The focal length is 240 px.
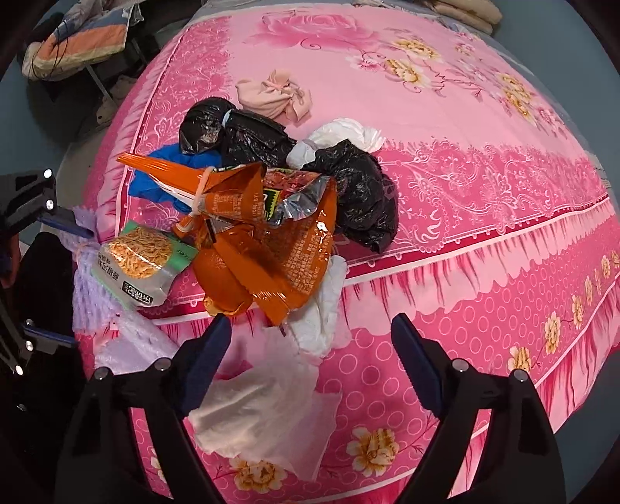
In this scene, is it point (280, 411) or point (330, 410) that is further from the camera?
point (330, 410)

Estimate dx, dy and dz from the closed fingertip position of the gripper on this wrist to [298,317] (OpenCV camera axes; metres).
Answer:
(-0.009, 0.001, 0.003)

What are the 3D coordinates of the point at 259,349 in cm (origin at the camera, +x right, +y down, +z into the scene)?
(-3.7, 6.9, 15.5)

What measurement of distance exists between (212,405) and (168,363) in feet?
0.159

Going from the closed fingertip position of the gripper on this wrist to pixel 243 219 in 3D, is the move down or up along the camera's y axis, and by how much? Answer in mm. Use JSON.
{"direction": "up", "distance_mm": 51}

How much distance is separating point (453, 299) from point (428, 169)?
137 mm

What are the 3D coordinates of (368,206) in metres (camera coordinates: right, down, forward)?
(0.034, -0.027, 0.139)

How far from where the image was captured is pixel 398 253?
187 millimetres

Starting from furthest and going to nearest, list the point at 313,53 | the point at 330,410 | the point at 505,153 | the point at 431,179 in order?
1. the point at 313,53
2. the point at 505,153
3. the point at 431,179
4. the point at 330,410

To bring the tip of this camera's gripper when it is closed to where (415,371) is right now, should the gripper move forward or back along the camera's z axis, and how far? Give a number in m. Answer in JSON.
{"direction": "back", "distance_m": 0.050}

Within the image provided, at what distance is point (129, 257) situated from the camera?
0.123 metres

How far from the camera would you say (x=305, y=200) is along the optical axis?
0.359 feet

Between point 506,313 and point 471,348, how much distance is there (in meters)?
0.060

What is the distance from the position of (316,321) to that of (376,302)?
0.200 feet

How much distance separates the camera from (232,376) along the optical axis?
0.479 feet

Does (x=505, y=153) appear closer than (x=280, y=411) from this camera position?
No

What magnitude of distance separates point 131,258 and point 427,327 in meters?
0.224

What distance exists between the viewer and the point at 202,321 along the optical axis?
0.519ft

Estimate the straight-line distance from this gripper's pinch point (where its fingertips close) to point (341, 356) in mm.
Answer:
53

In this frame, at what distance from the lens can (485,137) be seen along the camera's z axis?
25.2cm

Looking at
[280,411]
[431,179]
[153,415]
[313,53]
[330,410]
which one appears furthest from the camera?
[313,53]

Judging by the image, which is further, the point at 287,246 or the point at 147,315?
the point at 147,315

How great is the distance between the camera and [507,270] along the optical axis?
0.616 feet

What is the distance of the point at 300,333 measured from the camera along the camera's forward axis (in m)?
0.128

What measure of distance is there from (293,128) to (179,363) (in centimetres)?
23.3

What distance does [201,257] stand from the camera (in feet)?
0.448

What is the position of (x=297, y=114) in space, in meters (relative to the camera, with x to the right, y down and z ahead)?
(-0.015, -0.141, 0.215)
